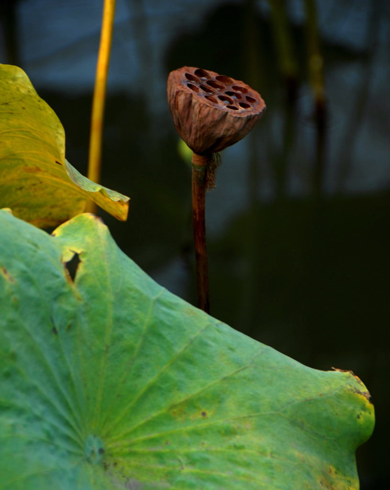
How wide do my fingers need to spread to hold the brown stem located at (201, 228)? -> 1.1 centimeters.
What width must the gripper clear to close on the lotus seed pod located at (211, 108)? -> 8.0 centimeters.
